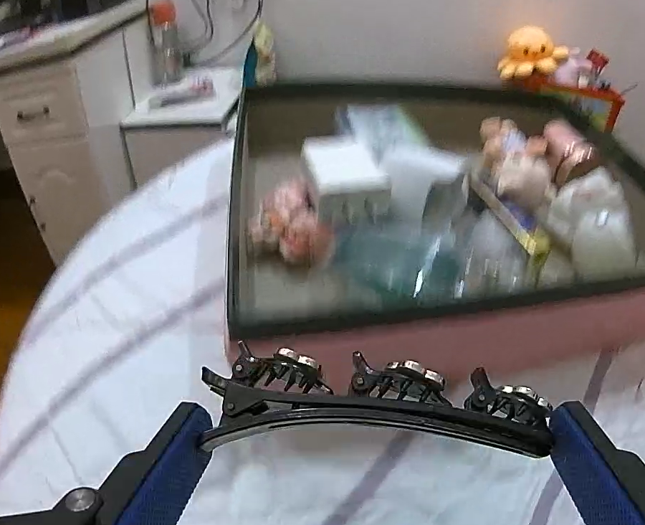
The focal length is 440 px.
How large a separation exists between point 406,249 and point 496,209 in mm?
108

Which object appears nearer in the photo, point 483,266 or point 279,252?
point 483,266

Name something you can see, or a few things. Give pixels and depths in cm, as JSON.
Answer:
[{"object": "hair clip", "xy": [379, 409], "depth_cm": 10.0}]

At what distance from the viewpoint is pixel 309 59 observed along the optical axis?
4.214 feet

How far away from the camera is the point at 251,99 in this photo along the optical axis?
31.9 centimetres

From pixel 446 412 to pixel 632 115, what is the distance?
5.467 feet

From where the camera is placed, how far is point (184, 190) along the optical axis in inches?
12.10

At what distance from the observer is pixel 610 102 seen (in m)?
1.031

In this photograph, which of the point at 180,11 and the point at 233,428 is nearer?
the point at 233,428

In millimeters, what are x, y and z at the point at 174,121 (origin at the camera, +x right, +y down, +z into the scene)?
(-385, -360, 1052)

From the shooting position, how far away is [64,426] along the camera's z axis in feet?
0.553

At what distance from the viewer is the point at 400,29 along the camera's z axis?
119.2 cm

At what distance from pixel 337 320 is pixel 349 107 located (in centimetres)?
22.7

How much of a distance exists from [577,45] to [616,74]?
0.615ft

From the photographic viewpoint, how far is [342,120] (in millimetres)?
314

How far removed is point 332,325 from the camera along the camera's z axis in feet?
0.504

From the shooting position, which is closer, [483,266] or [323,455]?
[323,455]

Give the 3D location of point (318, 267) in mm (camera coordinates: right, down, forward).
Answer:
(-2, 3, 245)
